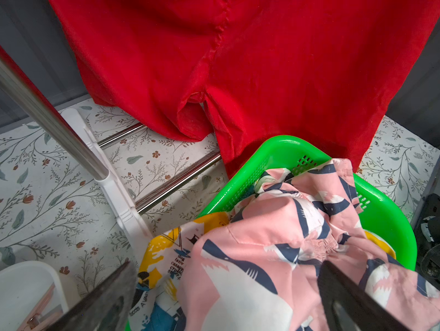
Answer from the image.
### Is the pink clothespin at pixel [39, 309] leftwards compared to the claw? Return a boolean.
true

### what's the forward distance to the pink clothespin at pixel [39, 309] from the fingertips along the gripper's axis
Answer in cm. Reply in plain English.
Along the tool axis, the pink clothespin at pixel [39, 309] sits beyond the tool tip by 7.9 cm.

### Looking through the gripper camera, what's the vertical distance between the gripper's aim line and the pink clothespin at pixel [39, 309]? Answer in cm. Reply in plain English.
In the wrist camera image, the vertical offset of the pink clothespin at pixel [39, 309] from the gripper's pointing line is 18.9 cm down.

